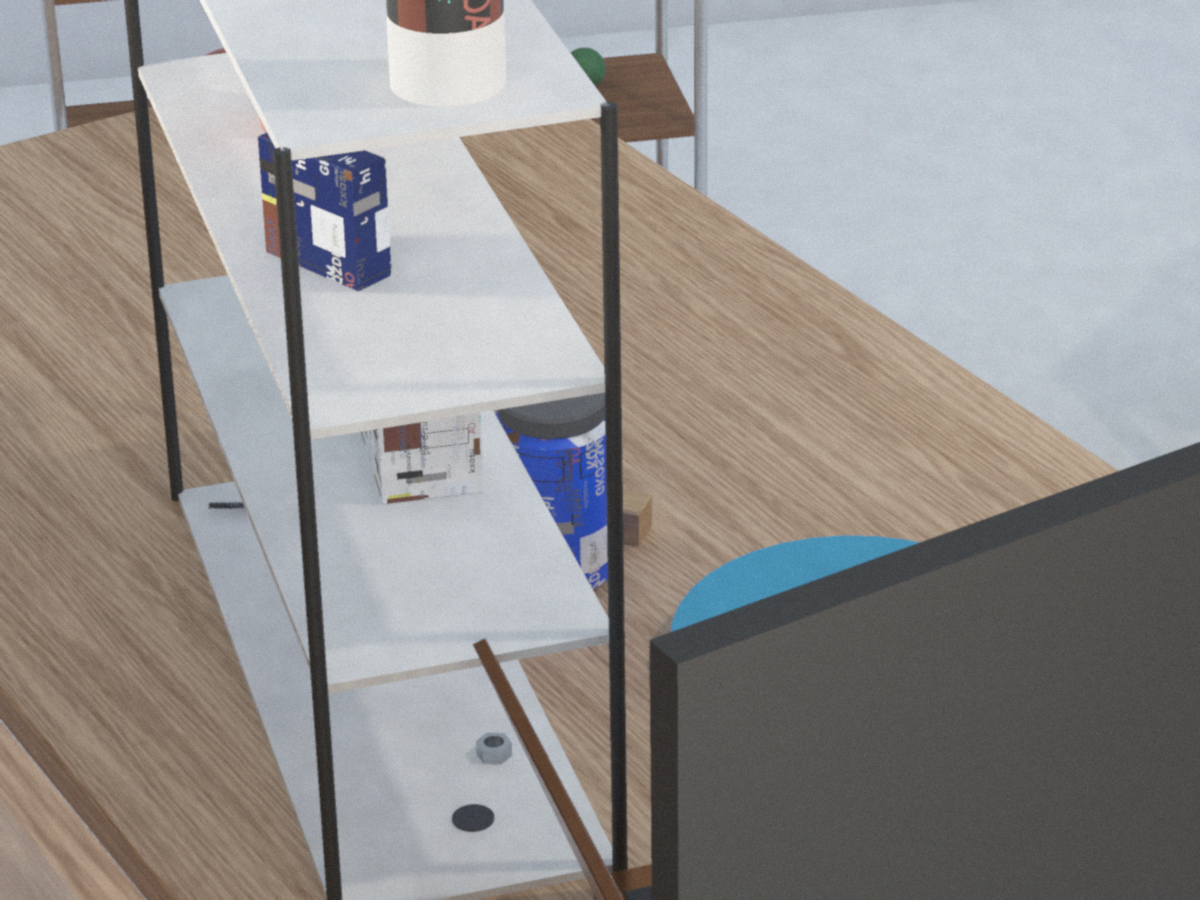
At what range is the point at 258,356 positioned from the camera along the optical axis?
212.0cm

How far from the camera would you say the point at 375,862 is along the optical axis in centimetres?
192.2

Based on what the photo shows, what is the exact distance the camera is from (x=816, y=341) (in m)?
2.476

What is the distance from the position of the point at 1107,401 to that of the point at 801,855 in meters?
2.389

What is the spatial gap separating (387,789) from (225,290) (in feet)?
1.310

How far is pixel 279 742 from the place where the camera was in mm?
2027

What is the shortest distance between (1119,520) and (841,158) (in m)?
2.895

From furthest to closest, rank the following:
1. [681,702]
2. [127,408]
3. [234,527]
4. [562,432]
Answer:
[127,408]
[234,527]
[562,432]
[681,702]

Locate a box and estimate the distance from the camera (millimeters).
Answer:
(334, 214), 1834 millimeters

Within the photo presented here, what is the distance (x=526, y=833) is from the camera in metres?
1.944

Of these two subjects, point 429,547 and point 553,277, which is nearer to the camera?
point 429,547

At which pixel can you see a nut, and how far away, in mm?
(494,748), 2001 mm

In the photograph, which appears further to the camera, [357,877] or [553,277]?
[553,277]

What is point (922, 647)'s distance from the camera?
4.316 ft

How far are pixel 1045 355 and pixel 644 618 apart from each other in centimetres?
168.6

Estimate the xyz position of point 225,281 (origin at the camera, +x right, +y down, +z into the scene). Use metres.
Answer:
(-0.252, -0.113, 2.212)

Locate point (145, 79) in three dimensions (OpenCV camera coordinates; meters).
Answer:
(-0.292, -0.238, 2.106)

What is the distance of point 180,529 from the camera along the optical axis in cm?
225.6

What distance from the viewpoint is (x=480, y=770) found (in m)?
1.999
